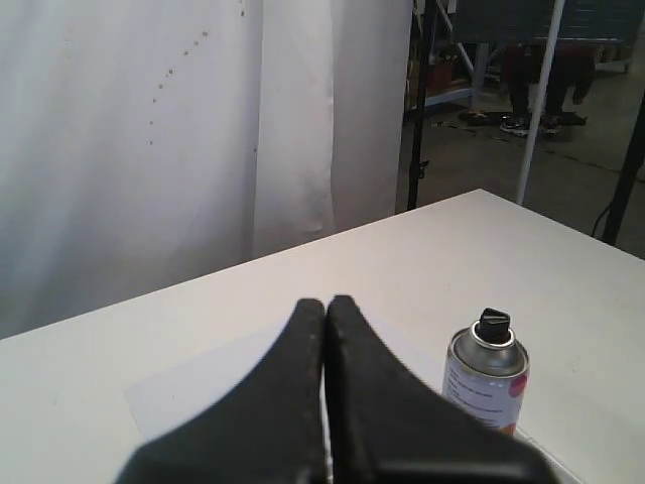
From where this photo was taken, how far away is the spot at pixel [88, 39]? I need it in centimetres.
69 centimetres from the camera.

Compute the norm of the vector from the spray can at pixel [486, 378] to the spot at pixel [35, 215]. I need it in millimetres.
Looks like 652 millimetres.

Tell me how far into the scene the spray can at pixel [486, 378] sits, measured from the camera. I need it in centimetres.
The depth is 36 centimetres.

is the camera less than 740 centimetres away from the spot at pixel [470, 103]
yes

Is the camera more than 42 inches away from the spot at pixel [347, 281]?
no

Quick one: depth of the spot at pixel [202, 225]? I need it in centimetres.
Roughly 90 centimetres.

